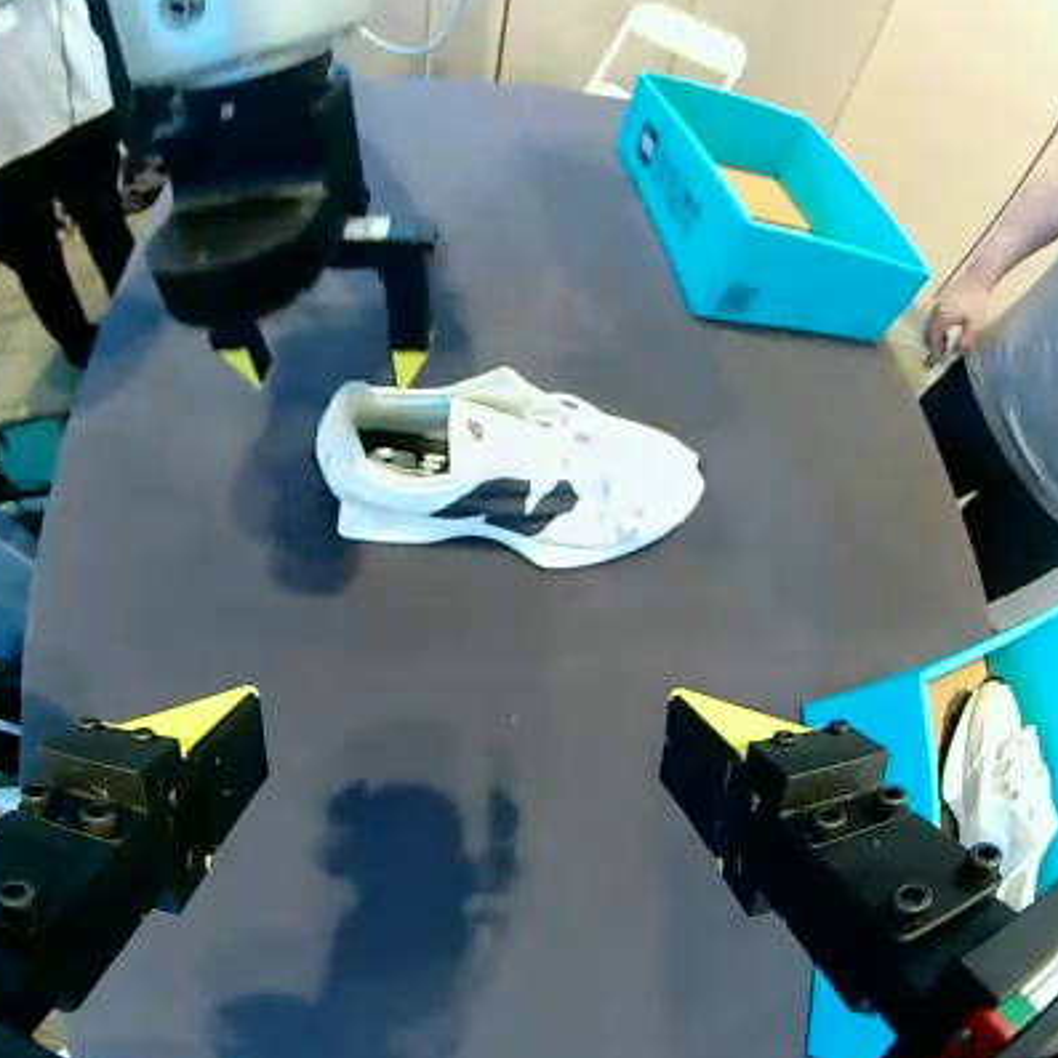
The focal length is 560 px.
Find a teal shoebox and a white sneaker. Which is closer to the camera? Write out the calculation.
Teal shoebox: pixel (776, 233), depth: about 43.6 cm
White sneaker: pixel (515, 465), depth: about 35.3 cm
Comparison: 35.3 < 43.6
Closer: white sneaker
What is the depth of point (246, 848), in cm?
31.5
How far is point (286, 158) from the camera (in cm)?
17.0
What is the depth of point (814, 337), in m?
0.572
